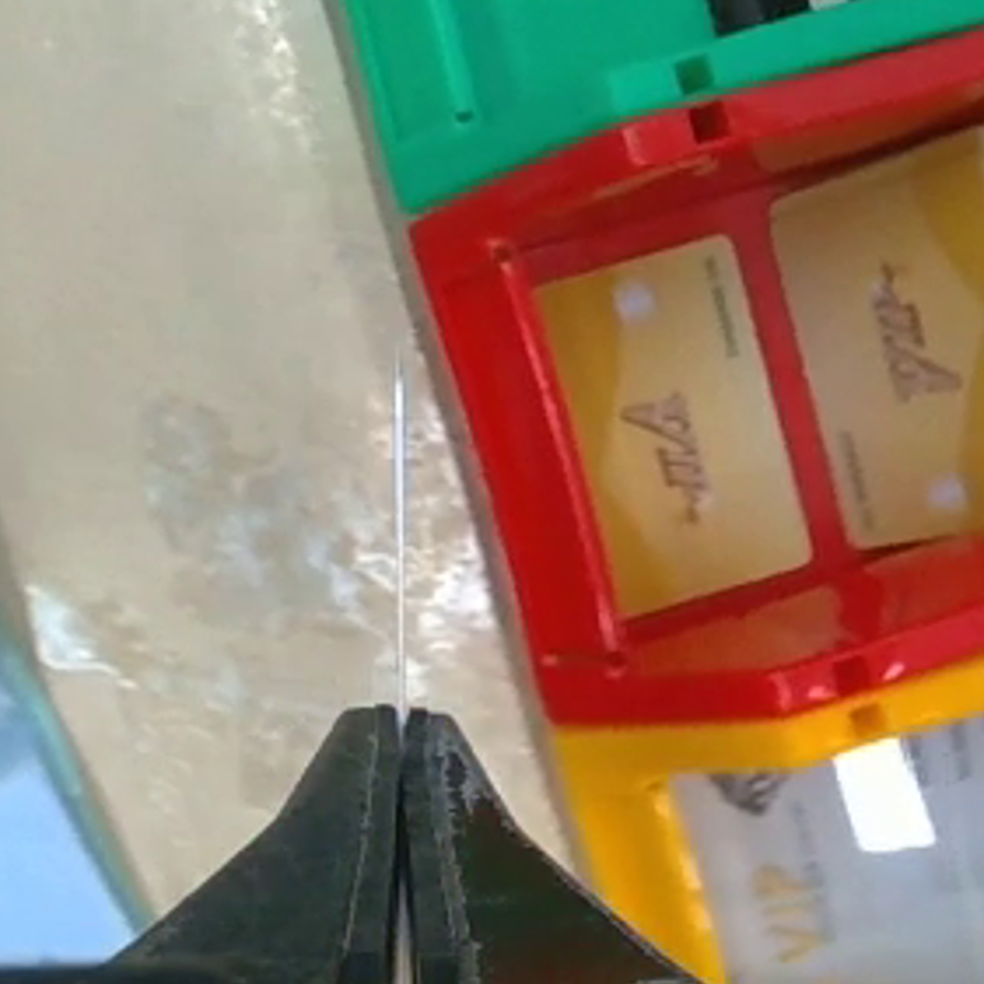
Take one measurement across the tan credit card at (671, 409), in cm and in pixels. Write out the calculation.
Physical size ~ 8.5 cm
Edge pixels: (631, 259), (719, 590)
Apparent size = sqrt((719 - 631)**2 + (590 - 259)**2) = 342 px
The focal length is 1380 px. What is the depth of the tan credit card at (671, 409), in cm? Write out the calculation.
Distance from the camera = focal length * physical size / apparent size = 1380 * 8.5 / 342 = 34.3 cm
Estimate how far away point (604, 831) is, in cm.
31.6
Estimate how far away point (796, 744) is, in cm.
27.4
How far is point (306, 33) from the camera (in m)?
0.332
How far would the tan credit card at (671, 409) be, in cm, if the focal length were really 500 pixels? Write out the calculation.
Distance from the camera = focal length * physical size / apparent size = 500 * 8.5 / 342 = 12.4 cm
